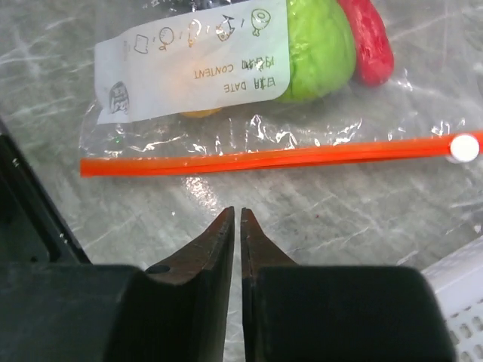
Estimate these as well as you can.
Which half of the frame is the better place to drop a tool that must not touch the orange strip, left or right?
(A) right
(B) left
(B) left
Suppose the photo fades out column by column, beginning on the left. Is the orange strip gone before the middle of the picture?
(A) yes
(B) no
(B) no
If a banner gradually covered the image from the bottom up, which of the orange strip or the red chili at [374, 68] would be hidden first?
(A) the orange strip
(B) the red chili
(A) the orange strip
